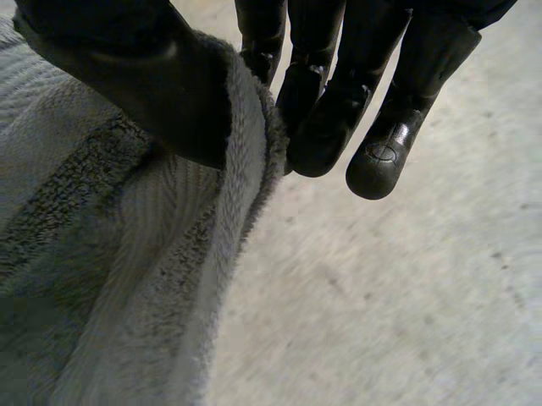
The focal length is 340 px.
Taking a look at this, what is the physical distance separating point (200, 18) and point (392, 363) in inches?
29.84

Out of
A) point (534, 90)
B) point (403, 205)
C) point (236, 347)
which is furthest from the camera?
point (534, 90)

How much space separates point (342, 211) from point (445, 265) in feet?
0.666

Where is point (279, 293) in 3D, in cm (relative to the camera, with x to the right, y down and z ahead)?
(1.8, 15.1, 53.7)

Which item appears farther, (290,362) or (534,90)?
(534,90)

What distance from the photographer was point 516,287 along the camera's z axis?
0.582 metres

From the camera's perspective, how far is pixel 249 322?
51.8 cm

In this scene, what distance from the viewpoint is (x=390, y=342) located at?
531 millimetres

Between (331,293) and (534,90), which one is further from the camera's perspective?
(534,90)

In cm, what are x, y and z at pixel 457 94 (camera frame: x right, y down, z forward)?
(41.2, -23.0, 71.8)

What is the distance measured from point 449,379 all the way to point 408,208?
0.285 meters

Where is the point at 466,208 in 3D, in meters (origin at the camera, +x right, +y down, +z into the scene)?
(0.374, 0.016, 0.626)

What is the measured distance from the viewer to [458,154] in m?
0.665

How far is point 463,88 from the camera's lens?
2.379ft

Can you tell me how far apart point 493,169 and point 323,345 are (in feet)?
1.589

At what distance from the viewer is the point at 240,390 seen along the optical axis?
1.592 feet

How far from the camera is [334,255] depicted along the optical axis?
569 mm

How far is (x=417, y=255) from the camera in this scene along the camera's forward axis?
0.585 metres

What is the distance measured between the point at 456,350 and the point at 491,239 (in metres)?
0.213

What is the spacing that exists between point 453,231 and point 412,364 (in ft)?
0.807

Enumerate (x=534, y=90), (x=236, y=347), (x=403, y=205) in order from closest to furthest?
1. (x=236, y=347)
2. (x=403, y=205)
3. (x=534, y=90)

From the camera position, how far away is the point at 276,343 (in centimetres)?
51.2
